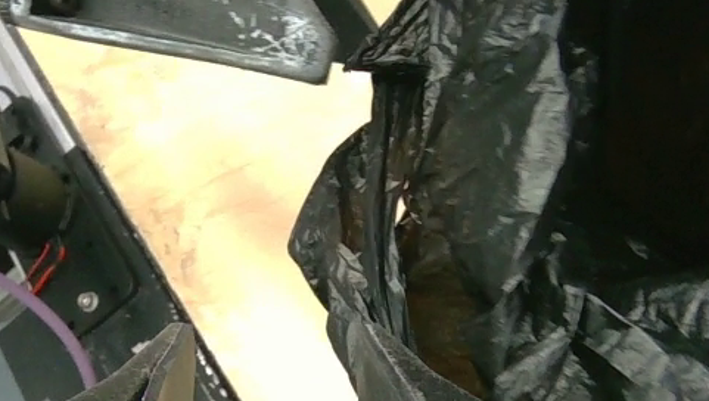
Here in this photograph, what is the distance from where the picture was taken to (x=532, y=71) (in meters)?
0.133

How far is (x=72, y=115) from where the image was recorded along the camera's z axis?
47.9cm

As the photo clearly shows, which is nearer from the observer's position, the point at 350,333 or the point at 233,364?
the point at 350,333

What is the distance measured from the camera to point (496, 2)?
0.465ft

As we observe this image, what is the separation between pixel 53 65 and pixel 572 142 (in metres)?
0.476

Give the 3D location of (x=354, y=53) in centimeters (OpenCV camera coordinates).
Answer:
(-0.1, -4.5, 20.5)

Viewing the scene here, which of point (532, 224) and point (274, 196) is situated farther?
point (274, 196)

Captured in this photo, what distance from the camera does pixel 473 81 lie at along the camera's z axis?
141 mm

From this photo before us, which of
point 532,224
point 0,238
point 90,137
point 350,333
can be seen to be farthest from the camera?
point 90,137

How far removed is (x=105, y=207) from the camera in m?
0.441

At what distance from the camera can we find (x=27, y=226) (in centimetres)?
39.6

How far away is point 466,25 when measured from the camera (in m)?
0.146

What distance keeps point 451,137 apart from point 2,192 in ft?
1.036

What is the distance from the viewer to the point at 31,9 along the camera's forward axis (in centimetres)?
16.0

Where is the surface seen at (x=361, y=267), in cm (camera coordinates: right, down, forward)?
(0.1, 1.6, 15.6)

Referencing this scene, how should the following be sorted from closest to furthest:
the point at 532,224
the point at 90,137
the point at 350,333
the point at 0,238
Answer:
the point at 532,224 → the point at 350,333 → the point at 0,238 → the point at 90,137

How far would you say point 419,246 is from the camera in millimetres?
146

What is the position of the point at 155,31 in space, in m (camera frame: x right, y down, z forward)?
(-0.052, -0.044, 0.167)

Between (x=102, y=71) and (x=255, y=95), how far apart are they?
5.36 inches

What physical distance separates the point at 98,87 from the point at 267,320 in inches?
9.16

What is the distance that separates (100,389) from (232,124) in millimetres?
354

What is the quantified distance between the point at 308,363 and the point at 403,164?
0.800ft
